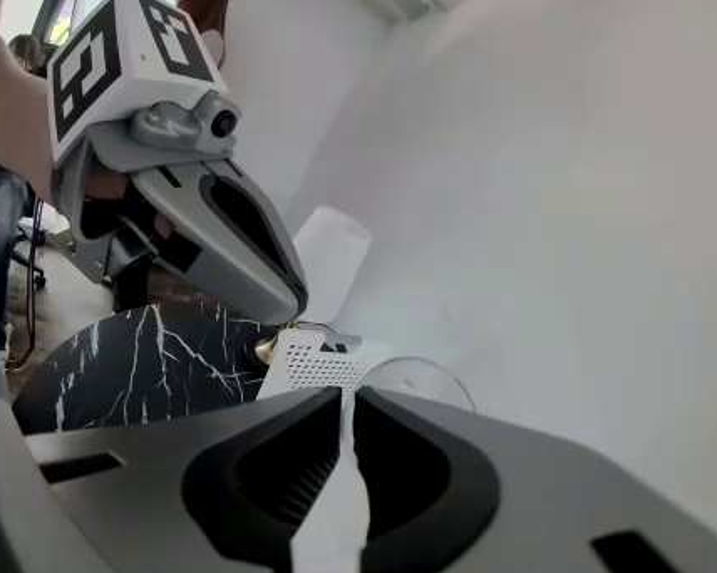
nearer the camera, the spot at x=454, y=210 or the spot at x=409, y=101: the spot at x=454, y=210
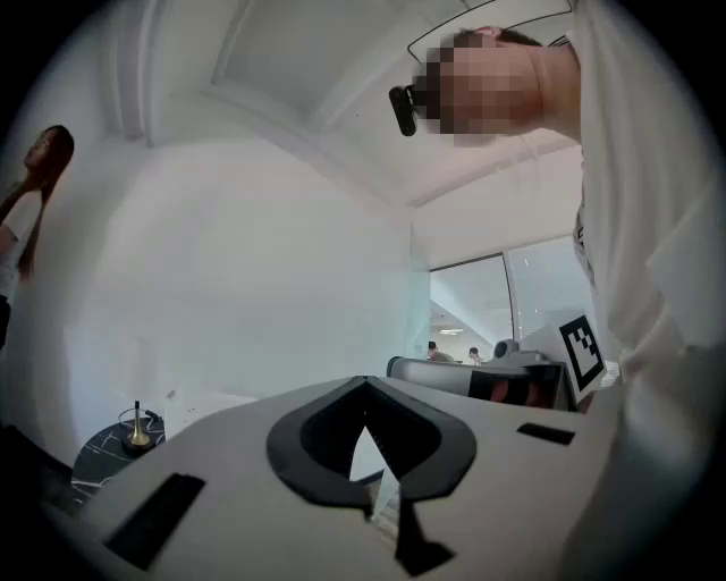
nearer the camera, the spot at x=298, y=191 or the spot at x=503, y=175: the spot at x=298, y=191
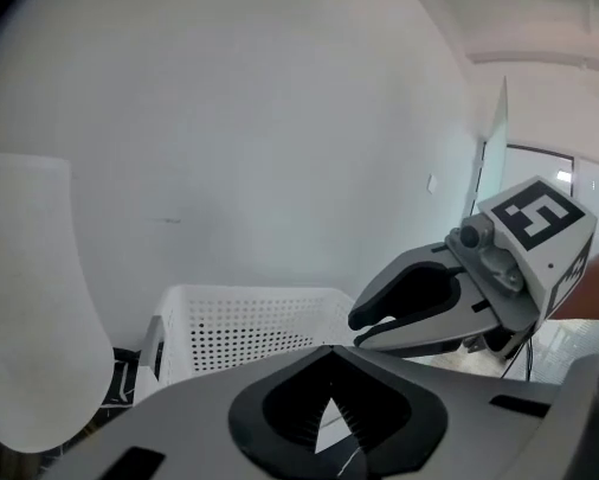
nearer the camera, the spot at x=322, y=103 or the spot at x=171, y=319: the spot at x=171, y=319
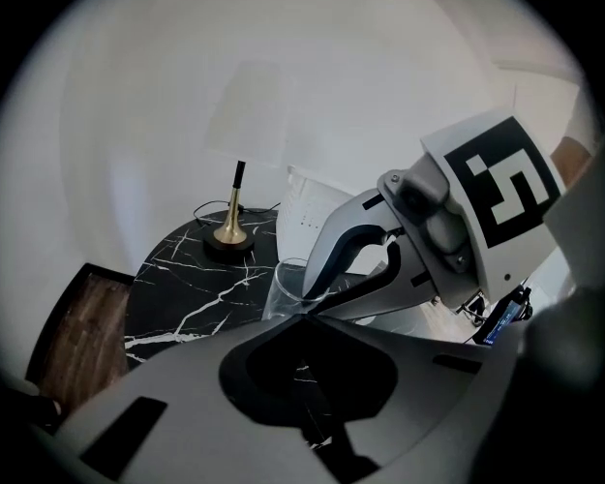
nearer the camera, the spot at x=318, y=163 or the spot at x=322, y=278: the spot at x=322, y=278
